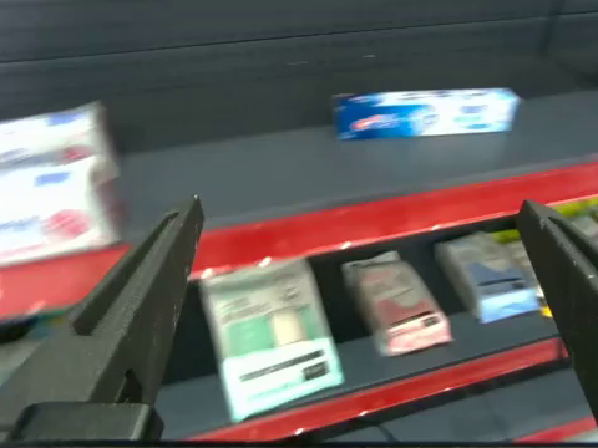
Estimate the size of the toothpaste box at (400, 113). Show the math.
Physical span ≈ 20.2 cm
Edges: (336, 117), (515, 108)
Span in the image = √((515 - 336)² + (117 - 108)²) = 179 px
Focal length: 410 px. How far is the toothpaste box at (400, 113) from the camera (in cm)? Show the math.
Depth = focal length · physical span / span in the image = 410 · 20.2 / 179 = 46.3 cm
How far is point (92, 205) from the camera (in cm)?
33.4
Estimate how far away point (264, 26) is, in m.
0.569
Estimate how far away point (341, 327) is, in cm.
78.2
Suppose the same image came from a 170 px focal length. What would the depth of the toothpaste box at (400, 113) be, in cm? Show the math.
Depth = focal length · physical span / span in the image = 170 · 20.2 / 179 = 19.2 cm
